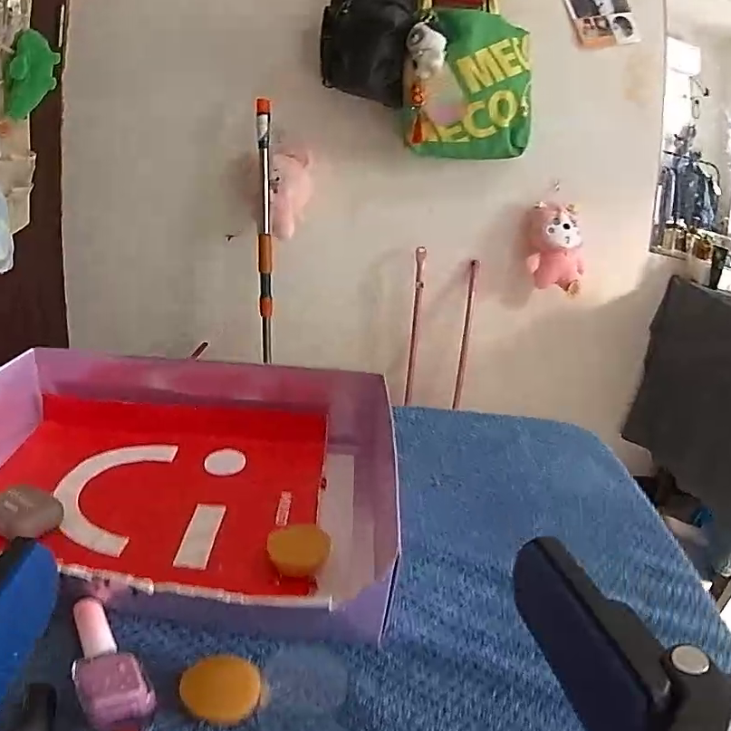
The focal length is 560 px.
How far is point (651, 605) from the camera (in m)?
0.277
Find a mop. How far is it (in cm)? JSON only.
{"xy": [264, 225], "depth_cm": 135.3}
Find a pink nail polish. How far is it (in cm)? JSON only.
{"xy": [110, 669], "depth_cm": 22.5}
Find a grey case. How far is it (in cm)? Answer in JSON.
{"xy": [22, 511], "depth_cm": 32.6}
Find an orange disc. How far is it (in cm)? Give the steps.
Location: (298, 549)
Edge pixels: (266, 552), (331, 552)
Apparent size = 331 - 266 = 65 px
True size ≈ 3.8 cm
Distance from the camera = focal length · true size / apparent size = 560 · 3.8 / 65 = 32.7 cm
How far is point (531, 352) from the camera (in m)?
1.492
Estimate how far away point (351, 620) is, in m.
0.255
